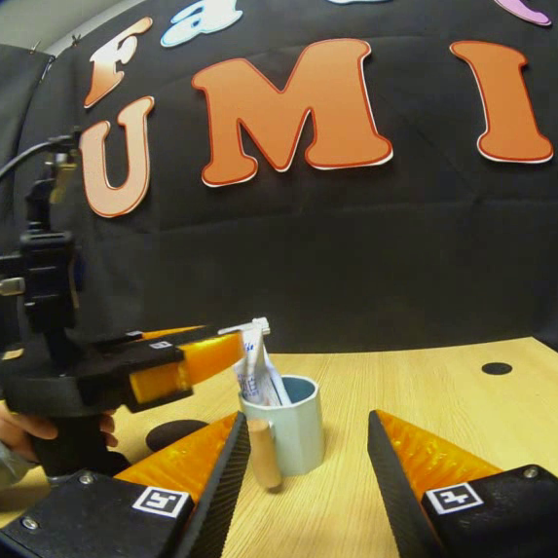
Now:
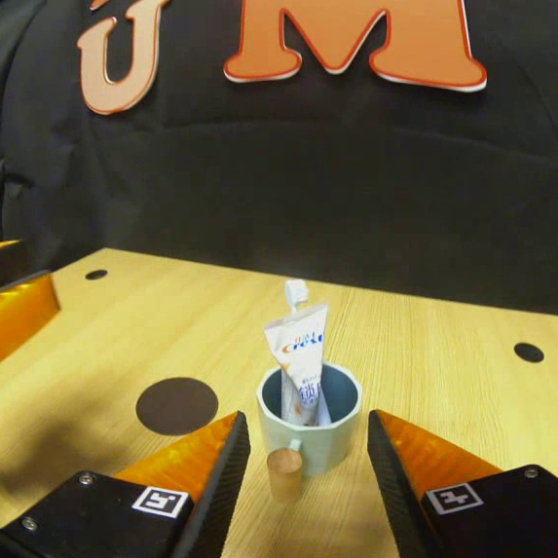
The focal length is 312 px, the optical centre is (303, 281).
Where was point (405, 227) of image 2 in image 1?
[361, 290]
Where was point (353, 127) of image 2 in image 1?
[303, 215]
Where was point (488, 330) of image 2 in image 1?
[454, 360]
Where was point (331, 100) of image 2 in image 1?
[284, 193]
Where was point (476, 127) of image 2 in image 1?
[396, 191]
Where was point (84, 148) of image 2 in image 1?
[89, 246]
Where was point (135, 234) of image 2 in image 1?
[138, 325]
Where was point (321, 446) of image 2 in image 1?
[290, 431]
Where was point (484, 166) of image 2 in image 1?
[411, 224]
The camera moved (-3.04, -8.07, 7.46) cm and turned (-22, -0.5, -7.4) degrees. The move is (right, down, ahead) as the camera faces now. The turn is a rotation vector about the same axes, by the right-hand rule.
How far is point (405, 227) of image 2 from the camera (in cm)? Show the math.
Match in image 1: (361, 290)
Lens distortion: too large to triangulate
Depth: about 41.7 cm
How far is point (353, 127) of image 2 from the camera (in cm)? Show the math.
Match in image 1: (303, 215)
Lens distortion: too large to triangulate
Depth: about 34.7 cm
